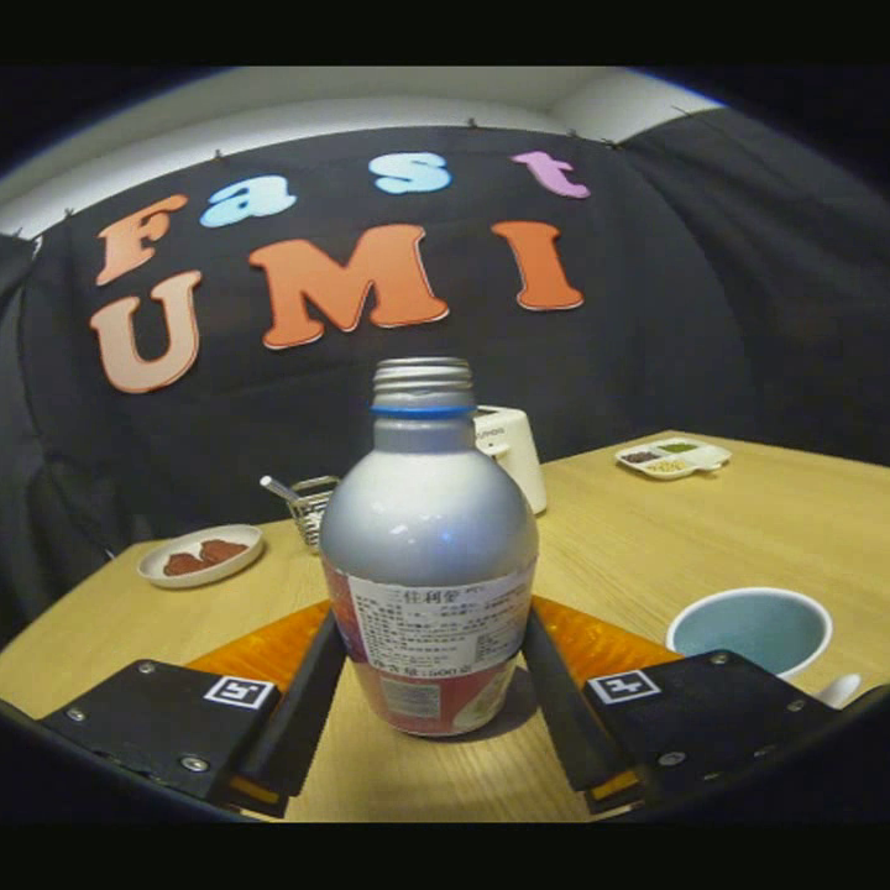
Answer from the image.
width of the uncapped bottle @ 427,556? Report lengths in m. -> 0.060 m
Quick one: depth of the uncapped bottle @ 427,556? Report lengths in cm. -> 9.4 cm
